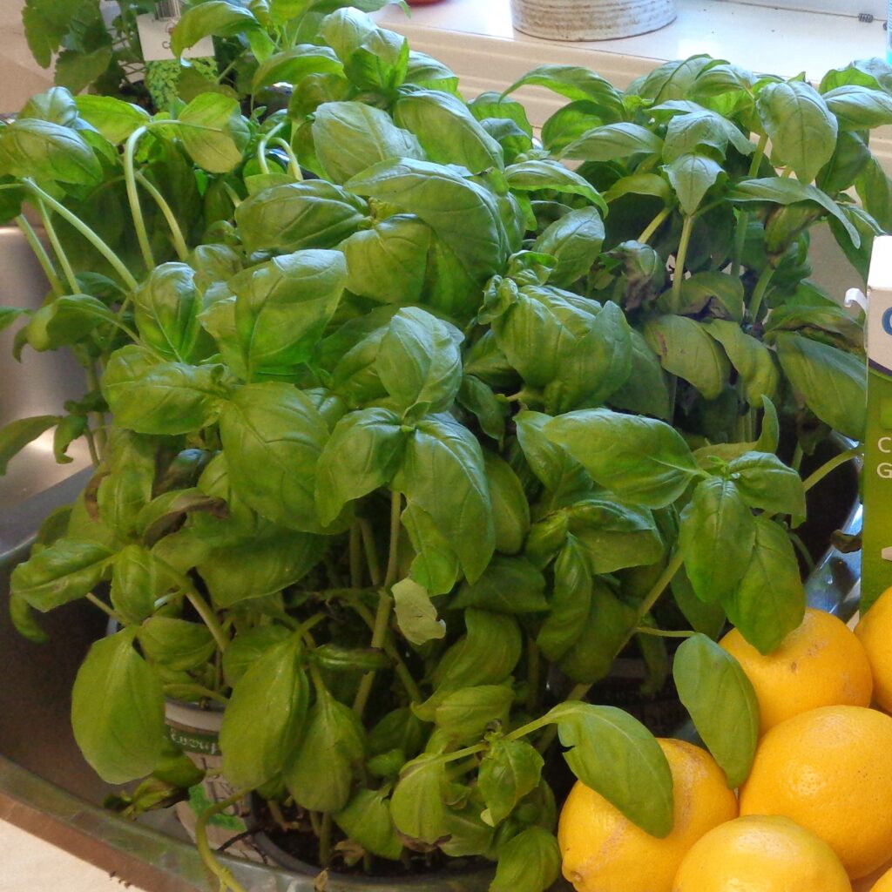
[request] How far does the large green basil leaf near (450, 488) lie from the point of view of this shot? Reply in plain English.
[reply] The z-distance from the camera to the large green basil leaf near (450, 488) is 65.6 centimetres.
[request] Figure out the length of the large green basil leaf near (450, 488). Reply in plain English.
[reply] Taking its longest dimension, the large green basil leaf near (450, 488) measures about 6.6 centimetres.
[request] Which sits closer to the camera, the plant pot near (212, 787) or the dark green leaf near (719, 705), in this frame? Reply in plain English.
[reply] Between the plant pot near (212, 787) and the dark green leaf near (719, 705), the one closer to the camera is the dark green leaf.
